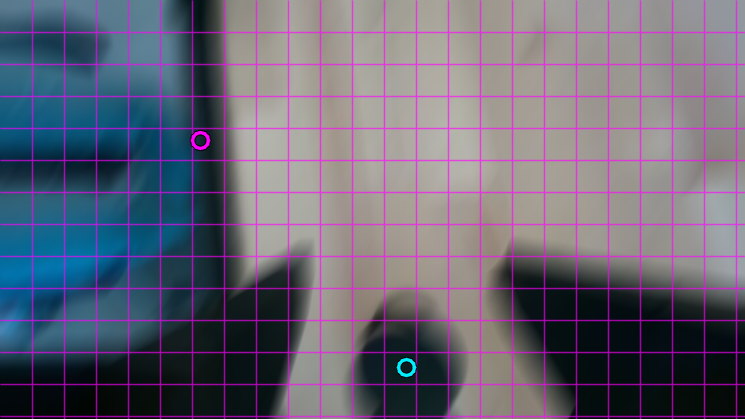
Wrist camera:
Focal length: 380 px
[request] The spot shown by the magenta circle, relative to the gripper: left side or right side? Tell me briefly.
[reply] Left!
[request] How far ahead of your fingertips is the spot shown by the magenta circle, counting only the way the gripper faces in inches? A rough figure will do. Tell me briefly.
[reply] 7 in ahead.
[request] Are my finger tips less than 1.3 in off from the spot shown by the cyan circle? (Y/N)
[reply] N.
